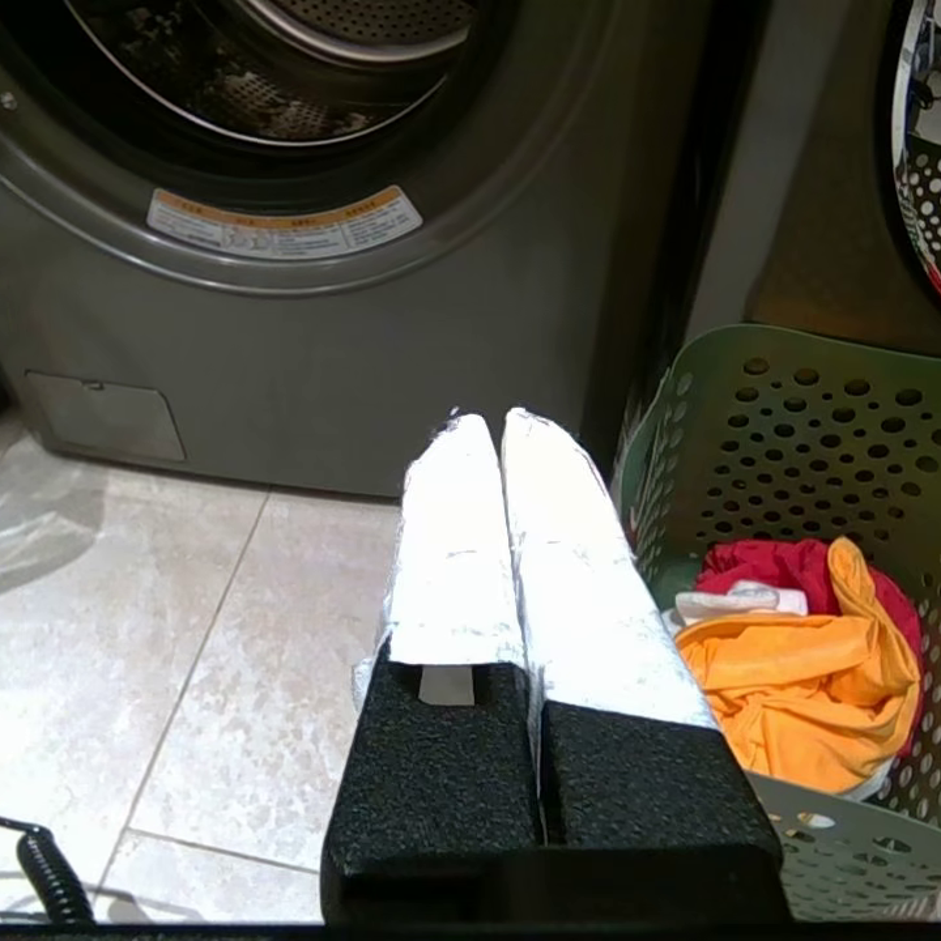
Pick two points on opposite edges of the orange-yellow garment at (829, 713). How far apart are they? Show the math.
Actual size ≈ 13.8 cm
Endpoints: (775, 612), (865, 779)
Apparent size = √((865 - 775)² + (779 - 612)²) = 190 px
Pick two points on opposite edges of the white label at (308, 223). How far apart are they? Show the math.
Actual size ≈ 25.4 cm
Endpoints: (150, 226), (421, 221)
Apparent size = √((421 - 150)² + (226 - 221)²) = 271 px
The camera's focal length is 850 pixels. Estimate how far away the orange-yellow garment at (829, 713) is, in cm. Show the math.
Distance = focal length · actual size / apparent size = 850 · 13.8 / 190 = 61.7 cm
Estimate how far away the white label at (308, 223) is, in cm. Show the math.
Distance = focal length · actual size / apparent size = 850 · 25.4 / 271 = 79.7 cm
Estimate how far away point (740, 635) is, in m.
0.682
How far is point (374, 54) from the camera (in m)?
1.149
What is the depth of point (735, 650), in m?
0.668
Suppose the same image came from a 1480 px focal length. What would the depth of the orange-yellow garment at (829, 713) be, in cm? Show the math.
Distance = focal length · actual size / apparent size = 1480 · 13.8 / 190 = 107.5 cm
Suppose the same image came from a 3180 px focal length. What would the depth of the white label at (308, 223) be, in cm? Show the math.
Distance = focal length · actual size / apparent size = 3180 · 25.4 / 271 = 298.1 cm
